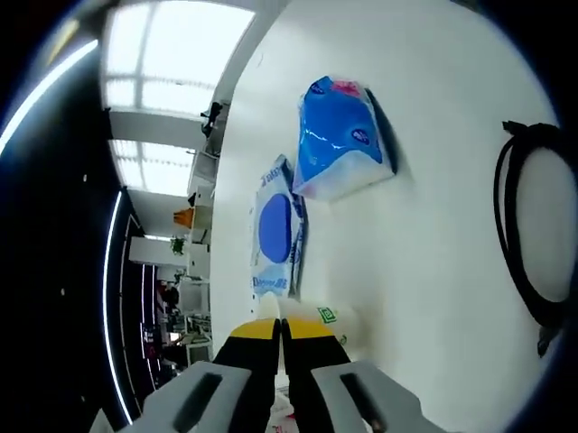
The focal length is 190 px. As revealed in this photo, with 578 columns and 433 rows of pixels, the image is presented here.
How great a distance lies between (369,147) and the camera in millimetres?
132

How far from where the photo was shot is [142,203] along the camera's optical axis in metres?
4.40

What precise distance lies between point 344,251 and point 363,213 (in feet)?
0.15

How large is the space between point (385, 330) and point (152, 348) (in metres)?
4.73

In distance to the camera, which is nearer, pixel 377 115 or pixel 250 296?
pixel 377 115

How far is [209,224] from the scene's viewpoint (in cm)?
325.8

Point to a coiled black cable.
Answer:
(533, 236)

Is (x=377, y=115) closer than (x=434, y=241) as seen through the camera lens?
No

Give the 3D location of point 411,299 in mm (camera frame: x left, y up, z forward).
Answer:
(-104, -58, 126)

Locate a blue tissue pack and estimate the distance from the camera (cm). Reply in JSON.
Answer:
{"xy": [341, 139], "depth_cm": 13.9}

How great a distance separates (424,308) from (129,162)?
16.603 feet

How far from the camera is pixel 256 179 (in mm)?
465

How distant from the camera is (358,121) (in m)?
0.14

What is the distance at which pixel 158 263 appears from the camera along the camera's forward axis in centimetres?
445.5

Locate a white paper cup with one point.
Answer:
[332, 321]

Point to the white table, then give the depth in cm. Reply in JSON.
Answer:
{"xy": [433, 180], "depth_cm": 11.9}

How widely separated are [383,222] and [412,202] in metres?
0.04

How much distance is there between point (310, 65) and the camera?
30.4 centimetres

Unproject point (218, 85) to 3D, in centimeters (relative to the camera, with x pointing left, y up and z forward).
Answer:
(97.3, 206.1, 203.4)

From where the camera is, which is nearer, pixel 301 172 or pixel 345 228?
pixel 301 172

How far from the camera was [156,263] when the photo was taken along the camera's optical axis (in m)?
4.43
